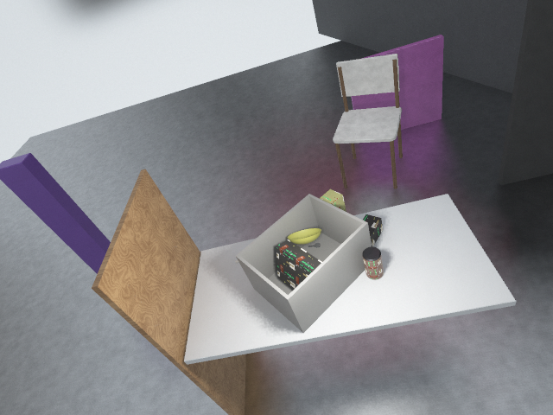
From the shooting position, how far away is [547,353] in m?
1.625

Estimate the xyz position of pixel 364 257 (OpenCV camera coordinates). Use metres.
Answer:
(0.317, 0.180, 1.279)

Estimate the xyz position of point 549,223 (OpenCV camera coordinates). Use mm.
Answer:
(1620, 95, 2097)

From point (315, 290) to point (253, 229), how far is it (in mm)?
1613

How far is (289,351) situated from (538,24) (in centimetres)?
210.2

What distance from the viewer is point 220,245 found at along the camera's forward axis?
2762 millimetres

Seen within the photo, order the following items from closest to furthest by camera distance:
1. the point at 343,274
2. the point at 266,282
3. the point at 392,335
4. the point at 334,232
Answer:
1. the point at 266,282
2. the point at 343,274
3. the point at 334,232
4. the point at 392,335

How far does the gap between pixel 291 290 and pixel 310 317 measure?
17.7cm

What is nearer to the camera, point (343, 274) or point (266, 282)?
point (266, 282)

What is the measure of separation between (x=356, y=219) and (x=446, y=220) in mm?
430

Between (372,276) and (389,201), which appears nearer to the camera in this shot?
(372,276)

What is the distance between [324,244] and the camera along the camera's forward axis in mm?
1531

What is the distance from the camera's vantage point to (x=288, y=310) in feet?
4.007

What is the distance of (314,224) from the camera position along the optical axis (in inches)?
60.94

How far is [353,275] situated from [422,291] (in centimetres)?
24.2

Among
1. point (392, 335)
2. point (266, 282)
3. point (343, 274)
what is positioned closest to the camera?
point (266, 282)

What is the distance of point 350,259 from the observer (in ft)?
4.197

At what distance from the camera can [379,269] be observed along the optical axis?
4.262 feet

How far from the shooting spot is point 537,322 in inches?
68.05

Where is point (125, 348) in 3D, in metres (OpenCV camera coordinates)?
(-0.982, 0.920, 2.305)

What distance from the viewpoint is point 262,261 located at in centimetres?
141.7

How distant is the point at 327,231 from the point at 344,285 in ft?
0.916

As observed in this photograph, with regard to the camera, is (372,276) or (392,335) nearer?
(372,276)
